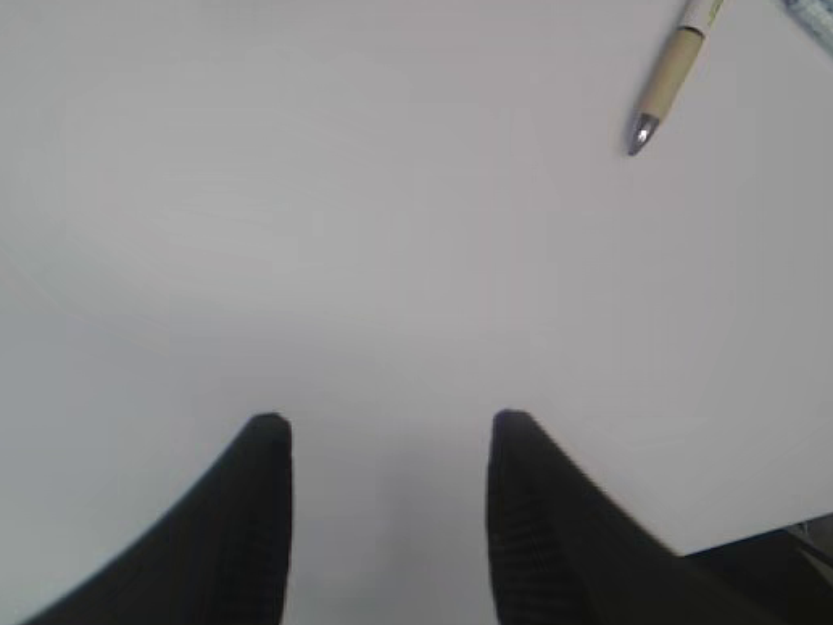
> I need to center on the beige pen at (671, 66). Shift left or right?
right
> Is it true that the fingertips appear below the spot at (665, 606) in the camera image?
no
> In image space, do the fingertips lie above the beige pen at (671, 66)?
no
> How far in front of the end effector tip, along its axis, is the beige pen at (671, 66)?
22.4 centimeters
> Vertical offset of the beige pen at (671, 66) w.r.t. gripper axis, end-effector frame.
up by 3.1 centimeters
